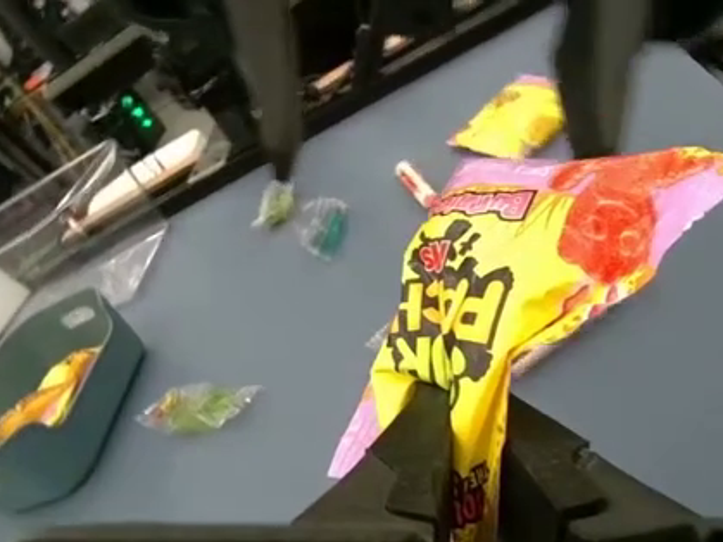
Q1. Would the part of the teal bin located at column 38, row 466 survive a crop that discards the right half of the image?
A1. yes

Q2. Ignoring the half of the frame that the yellow packet located at column 516, row 121 is in, which half remains to look at, right or left?
A2. left

